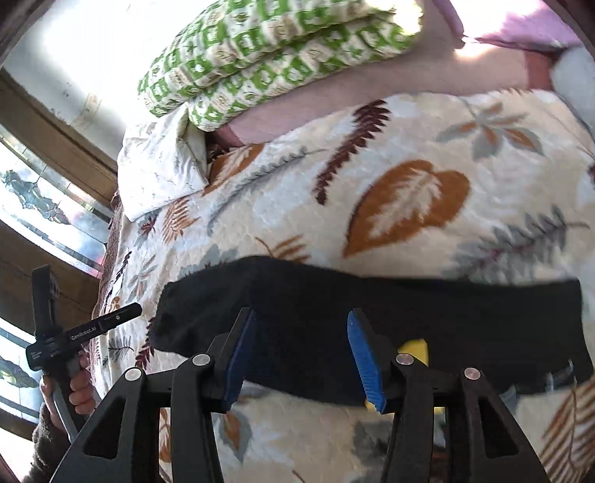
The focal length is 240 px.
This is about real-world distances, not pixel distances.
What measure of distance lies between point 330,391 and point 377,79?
0.444 metres

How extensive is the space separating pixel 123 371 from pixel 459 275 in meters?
0.617

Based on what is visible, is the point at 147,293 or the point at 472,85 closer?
the point at 472,85

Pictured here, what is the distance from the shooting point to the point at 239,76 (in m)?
0.324

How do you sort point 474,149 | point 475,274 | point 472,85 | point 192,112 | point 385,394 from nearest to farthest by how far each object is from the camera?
point 385,394 → point 475,274 → point 474,149 → point 472,85 → point 192,112

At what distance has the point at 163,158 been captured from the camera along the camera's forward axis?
478 millimetres

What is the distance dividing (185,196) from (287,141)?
0.288 metres

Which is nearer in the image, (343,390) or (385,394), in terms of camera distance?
(385,394)

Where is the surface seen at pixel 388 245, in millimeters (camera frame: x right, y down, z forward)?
(95, 4, 238)

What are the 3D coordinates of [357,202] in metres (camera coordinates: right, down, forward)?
(0.073, -0.047, 0.284)

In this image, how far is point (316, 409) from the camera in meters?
0.190

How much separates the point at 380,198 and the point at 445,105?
0.688ft

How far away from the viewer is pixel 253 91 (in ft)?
1.113

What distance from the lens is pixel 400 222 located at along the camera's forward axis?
0.242m

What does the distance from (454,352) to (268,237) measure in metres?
0.268

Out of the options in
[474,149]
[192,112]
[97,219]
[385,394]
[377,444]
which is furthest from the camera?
[97,219]

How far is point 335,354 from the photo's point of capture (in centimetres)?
20.8

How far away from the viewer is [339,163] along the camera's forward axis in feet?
1.096

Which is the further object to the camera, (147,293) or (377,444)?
(147,293)

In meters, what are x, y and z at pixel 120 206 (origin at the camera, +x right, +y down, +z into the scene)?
(-0.685, -0.146, 0.739)

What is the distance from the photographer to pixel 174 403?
0.051 metres

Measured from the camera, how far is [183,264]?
422mm

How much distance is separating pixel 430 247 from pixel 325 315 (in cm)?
12.5
